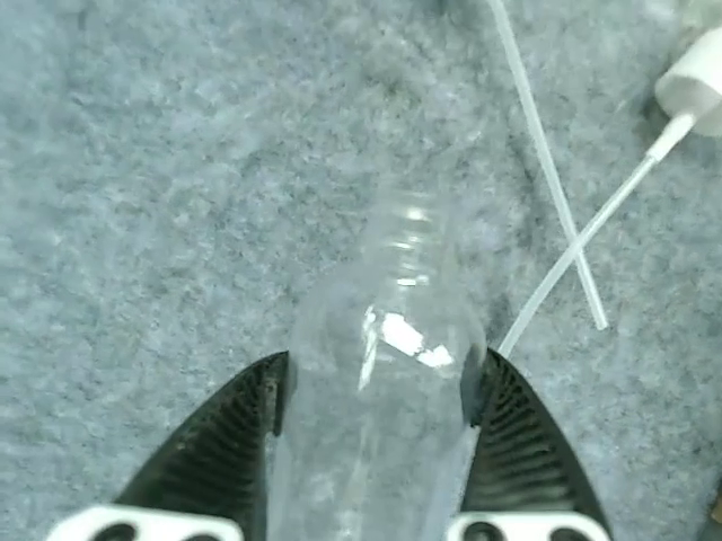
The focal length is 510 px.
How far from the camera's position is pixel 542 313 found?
15.2 cm

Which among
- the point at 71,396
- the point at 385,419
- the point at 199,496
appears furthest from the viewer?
the point at 71,396

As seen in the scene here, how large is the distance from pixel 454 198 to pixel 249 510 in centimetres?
9.6

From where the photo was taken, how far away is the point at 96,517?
6.9cm

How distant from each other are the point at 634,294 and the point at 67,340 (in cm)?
16.6

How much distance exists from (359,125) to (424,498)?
0.332 ft

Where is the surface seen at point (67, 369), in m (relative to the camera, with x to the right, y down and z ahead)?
(-0.088, 0.028, 0.147)

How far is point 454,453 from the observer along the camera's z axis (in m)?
0.13

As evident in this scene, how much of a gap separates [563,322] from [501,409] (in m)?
0.06

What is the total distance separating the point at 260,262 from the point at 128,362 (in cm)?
4.8

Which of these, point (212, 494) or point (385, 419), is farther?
point (385, 419)

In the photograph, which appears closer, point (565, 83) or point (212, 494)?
point (212, 494)

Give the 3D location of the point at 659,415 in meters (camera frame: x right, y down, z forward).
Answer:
(0.089, 0.045, 0.158)

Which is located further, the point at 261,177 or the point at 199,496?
the point at 261,177

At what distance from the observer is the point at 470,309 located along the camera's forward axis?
14.7 cm

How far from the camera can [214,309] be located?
0.481ft

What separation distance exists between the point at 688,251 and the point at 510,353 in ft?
0.20

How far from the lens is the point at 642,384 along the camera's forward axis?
157 millimetres

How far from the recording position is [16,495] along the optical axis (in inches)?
6.00

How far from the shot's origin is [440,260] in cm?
14.4

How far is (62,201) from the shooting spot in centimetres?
14.0

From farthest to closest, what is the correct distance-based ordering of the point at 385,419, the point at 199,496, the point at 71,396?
the point at 71,396 > the point at 385,419 > the point at 199,496

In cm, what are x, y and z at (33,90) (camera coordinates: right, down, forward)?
(-9.1, -4.8, 13.5)
